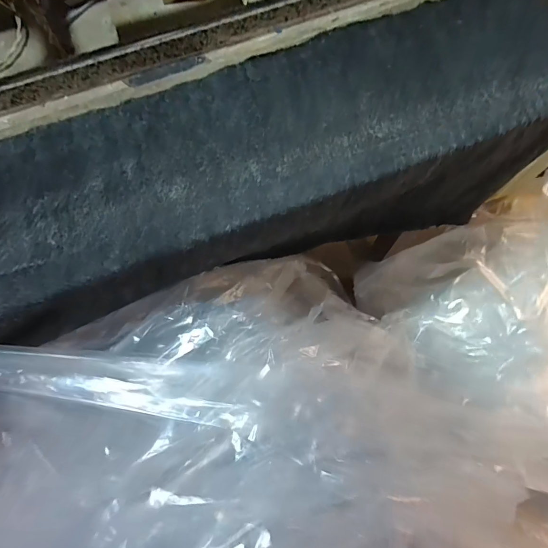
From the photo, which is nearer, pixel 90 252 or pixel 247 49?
pixel 90 252

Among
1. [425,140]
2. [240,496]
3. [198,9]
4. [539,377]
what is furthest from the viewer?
[539,377]

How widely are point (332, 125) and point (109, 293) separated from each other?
0.962 feet

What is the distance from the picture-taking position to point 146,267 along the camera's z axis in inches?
13.52

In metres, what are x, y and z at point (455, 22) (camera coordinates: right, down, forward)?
(0.214, -0.296, 0.398)

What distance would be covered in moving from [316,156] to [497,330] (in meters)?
0.540

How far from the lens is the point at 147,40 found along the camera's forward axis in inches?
15.24

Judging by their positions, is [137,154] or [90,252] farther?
[137,154]

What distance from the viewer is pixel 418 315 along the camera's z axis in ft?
2.288

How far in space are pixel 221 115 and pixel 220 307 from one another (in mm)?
219

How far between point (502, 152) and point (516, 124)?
4.3 cm

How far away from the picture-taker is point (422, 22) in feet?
1.303

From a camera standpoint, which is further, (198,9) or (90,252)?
(198,9)

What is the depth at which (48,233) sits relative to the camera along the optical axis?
350mm

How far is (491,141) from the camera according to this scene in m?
0.363

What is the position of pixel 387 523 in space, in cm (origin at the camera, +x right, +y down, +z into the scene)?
(9.5, 20.8, 27.6)

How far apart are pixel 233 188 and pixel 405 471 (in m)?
0.346

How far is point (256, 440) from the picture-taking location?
35.0 cm

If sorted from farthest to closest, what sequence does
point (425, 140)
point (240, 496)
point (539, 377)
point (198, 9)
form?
1. point (539, 377)
2. point (198, 9)
3. point (425, 140)
4. point (240, 496)

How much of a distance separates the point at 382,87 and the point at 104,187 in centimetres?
31.9

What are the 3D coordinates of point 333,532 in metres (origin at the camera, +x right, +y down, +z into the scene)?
(0.050, 0.214, 0.277)

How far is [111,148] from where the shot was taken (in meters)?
0.377

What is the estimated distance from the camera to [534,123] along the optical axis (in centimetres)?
36.3
